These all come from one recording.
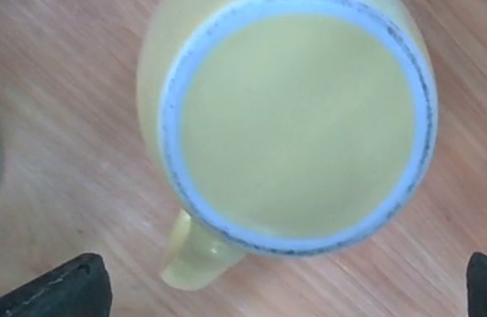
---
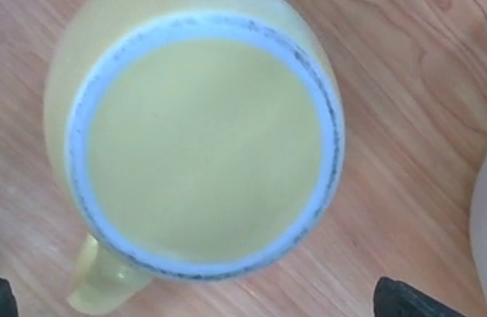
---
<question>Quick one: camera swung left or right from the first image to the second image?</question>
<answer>right</answer>
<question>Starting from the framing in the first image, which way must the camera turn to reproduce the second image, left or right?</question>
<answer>right</answer>
